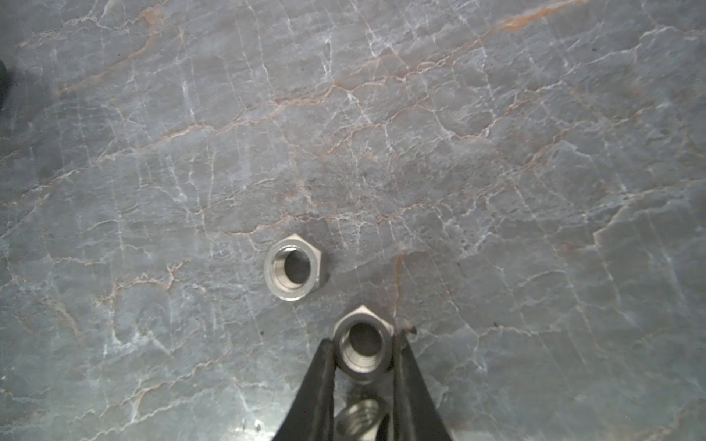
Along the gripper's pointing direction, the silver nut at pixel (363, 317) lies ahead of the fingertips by 0.010m.
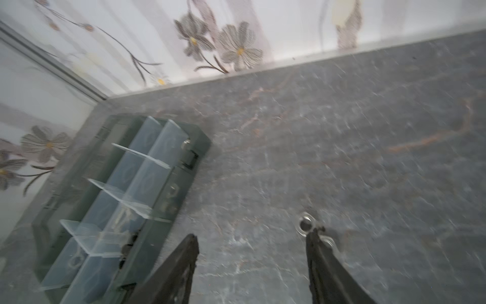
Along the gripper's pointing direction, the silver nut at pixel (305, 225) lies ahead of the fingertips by 0.091m.
